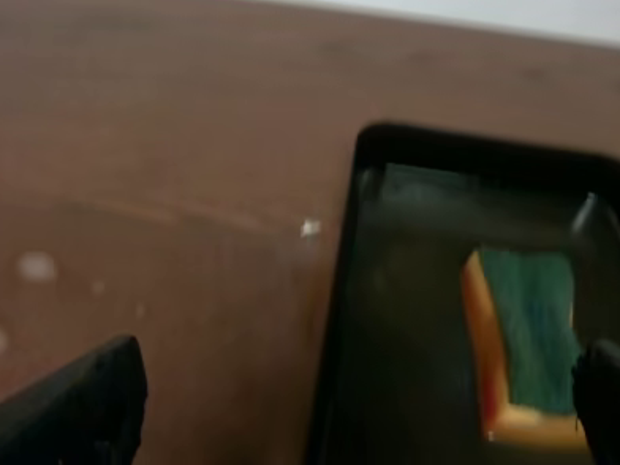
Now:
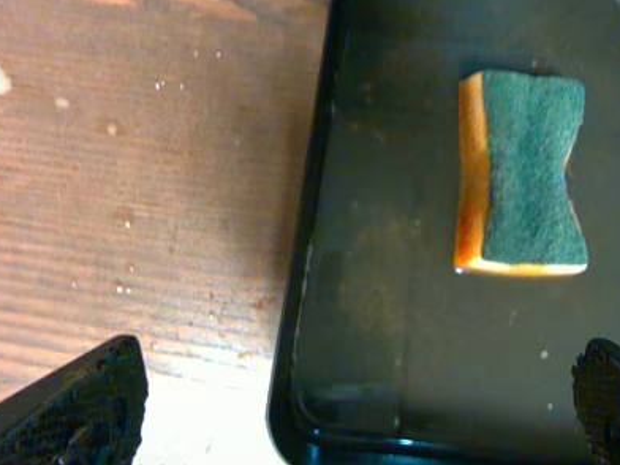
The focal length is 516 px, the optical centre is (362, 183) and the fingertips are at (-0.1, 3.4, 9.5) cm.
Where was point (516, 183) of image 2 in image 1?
[528, 335]
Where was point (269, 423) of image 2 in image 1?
out of view
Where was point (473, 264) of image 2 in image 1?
[504, 420]
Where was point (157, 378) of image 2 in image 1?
out of view
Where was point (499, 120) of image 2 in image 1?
[499, 284]
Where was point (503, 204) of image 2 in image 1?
[521, 353]
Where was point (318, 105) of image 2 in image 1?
[335, 284]
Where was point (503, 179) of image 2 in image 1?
[515, 330]
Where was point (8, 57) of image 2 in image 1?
[61, 252]
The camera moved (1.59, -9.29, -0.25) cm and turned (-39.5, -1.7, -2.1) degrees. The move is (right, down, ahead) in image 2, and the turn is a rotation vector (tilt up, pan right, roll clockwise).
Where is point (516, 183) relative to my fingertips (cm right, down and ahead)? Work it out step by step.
In image 1: (528, 335)
Lens distortion: small
With the camera's turn undone = (528, 335) rotated by (39.5, 1.7, 2.1) degrees = (553, -30)
Shift in y = -30 − 183 = -213 px
Pixels from centre = -30 − 183 = -213 px
Depth = (focal length × move down − pixels from centre × move ahead) ÷ shift = (516 × (-9.29) − (-213) × (-0.25)) ÷ (-213) = (-4793.64 − 53.25) ÷ (-213) = -4846.89 ÷ (-213) = 22.8 cm
Right of the camera = (x − centre x) × depth ÷ focal length = (516 − 362) × 22.8 ÷ 516 = 6.8 cm
Down from the camera = (y − centre y) × depth ÷ focal length = (183 − 183) × 22.8 ÷ 516 = 0.0 cm
From the fingertips = (right, down, depth) − fingertips = (6.8, 0.0, 22.8) − (-0.1, 3.4, 9.5) = (6.9, -3.4, 13.3) cm
Would the fingertips close on that exact spot? no
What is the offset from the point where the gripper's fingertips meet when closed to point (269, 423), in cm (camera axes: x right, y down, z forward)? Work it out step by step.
In image 1: out of view, so can't triangulate
Depth ≈ 19.6 cm
Right of the camera = (x − centre x) × depth ÷ focal length = (269 − 362) × 19.6 ÷ 516 = -3.5 cm
Down from the camera = (y − centre y) × depth ÷ focal length = (423 − 183) × 19.6 ÷ 516 = 9.1 cm
From the fingertips = (right, down, depth) − fingertips = (-3.5, 9.1, 19.6) − (-0.1, 3.4, 9.5) = (-3.4, 5.7, 10.1) cm
Would the fingertips close on that exact spot? no
